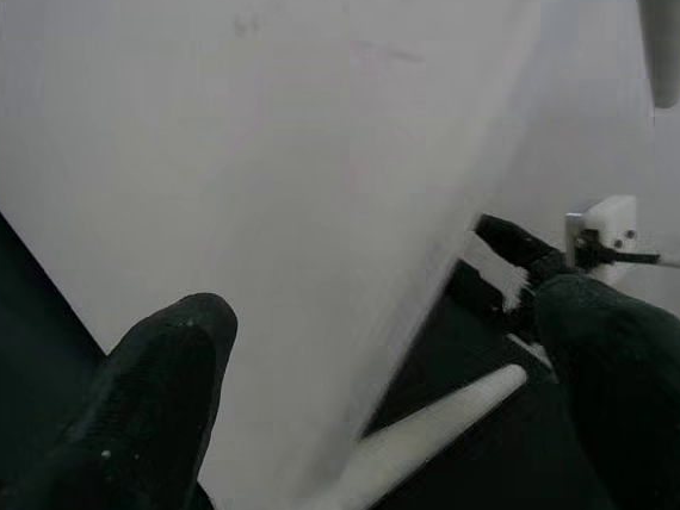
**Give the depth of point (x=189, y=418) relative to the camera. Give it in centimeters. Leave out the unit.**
7

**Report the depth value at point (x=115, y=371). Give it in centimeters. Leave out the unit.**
7

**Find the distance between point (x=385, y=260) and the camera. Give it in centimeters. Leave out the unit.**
18

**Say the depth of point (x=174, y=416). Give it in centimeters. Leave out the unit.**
7

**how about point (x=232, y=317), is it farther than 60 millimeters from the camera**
Yes.

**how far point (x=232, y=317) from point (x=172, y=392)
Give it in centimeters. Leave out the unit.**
3

